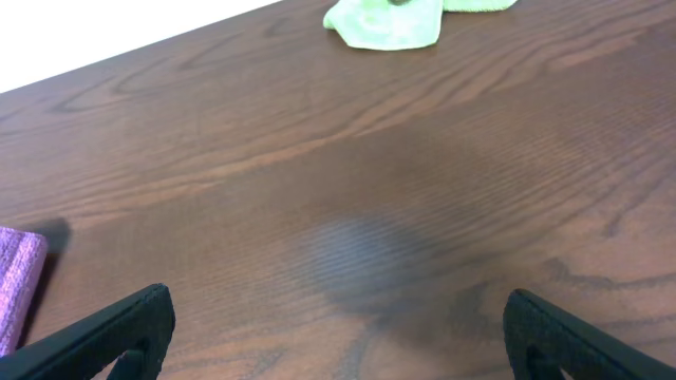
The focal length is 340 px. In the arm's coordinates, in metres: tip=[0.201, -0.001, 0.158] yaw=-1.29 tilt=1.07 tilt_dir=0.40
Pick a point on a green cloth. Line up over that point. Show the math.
Green cloth: at (376, 25)
Going straight down, the gripper lands: below the picture
Offset right in the picture: about 0.022 m
Offset up in the picture: about 0.404 m
Picture right, in the arm's axes = (cos(yaw), sin(yaw)) = (cos(-1.29), sin(-1.29)) = (0.277, -0.961)
Picture up, in the arm's axes = (-sin(yaw), cos(yaw)) = (0.961, 0.277)
Move = offset right * picture right + offset up * picture up = 0.022 * (0.277, -0.961) + 0.404 * (0.961, 0.277) = (0.394, 0.091) m
Target = tip + move = (0.201, -0.001) + (0.394, 0.091) = (0.595, 0.090) m
Distance to move = sqrt(0.394^2 + 0.091^2) = 0.404 m
Lined up before the move (within 0.02 m)? 0.404 >= 0.02, so no
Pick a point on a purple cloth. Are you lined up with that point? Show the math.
Purple cloth: at (22, 244)
Going straight down, the gripper lands: below the picture
Offset right in the picture: about -0.324 m
Offset up in the picture: about 0.114 m
Picture right, in the arm's axes = (cos(yaw), sin(yaw)) = (cos(-1.29), sin(-1.29)) = (0.277, -0.961)
Picture up, in the arm's axes = (-sin(yaw), cos(yaw)) = (0.961, 0.277)
Move = offset right * picture right + offset up * picture up = -0.324 * (0.277, -0.961) + 0.114 * (0.961, 0.277) = (0.020, 0.343) m
Target = tip + move = (0.201, -0.001) + (0.020, 0.343) = (0.221, 0.342) m
Distance to move = sqrt(0.020^2 + 0.343^2) = 0.344 m
Lined up (within 0.02 m)? 0.344 >= 0.02, so no
